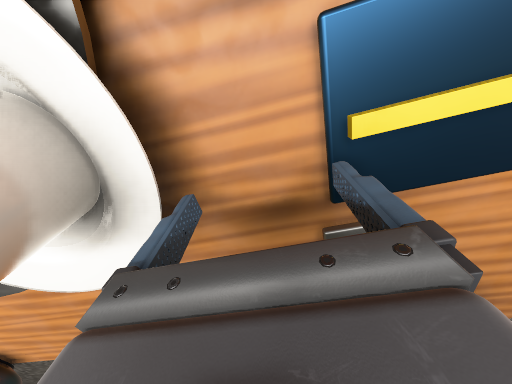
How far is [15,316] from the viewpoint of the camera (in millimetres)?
310

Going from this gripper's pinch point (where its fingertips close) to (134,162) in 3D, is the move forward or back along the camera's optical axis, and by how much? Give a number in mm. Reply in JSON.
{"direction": "back", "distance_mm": 30}

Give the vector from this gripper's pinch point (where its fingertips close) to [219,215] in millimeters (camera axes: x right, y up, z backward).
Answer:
(-43, -26, -43)

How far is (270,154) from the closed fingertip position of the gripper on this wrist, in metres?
0.03

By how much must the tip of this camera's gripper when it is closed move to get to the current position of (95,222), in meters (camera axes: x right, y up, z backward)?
(-0.145, -0.028, -0.011)

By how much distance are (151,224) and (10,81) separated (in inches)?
4.56

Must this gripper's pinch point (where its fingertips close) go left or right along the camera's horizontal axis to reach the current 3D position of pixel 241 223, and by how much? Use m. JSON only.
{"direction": "left", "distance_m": 0.020}

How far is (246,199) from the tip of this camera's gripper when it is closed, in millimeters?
36

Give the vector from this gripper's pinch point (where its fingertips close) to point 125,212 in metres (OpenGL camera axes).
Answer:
(-0.105, -0.018, 0.008)

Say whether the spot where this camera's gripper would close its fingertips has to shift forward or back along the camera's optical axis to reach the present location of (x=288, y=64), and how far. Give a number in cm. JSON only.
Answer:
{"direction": "back", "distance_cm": 2.4}

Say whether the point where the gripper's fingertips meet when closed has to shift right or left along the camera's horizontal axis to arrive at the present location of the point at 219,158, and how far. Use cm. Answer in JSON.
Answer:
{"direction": "left", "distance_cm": 3.7}

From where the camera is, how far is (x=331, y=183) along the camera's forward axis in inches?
6.50

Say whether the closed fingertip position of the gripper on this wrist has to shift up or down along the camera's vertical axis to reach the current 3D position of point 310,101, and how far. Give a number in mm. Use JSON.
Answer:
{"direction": "up", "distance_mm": 66}

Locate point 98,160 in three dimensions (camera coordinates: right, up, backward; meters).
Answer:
(-0.104, 0.021, -0.124)

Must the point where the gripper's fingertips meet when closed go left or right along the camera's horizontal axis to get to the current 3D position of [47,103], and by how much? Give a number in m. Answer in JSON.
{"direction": "left", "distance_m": 0.126}

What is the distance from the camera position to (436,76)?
12.3cm

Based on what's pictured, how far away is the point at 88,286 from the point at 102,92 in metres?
0.20

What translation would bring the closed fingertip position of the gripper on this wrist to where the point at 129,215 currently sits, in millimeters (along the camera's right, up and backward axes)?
(-103, -20, 7)

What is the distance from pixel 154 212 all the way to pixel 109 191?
0.114 feet

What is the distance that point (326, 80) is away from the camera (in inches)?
4.96
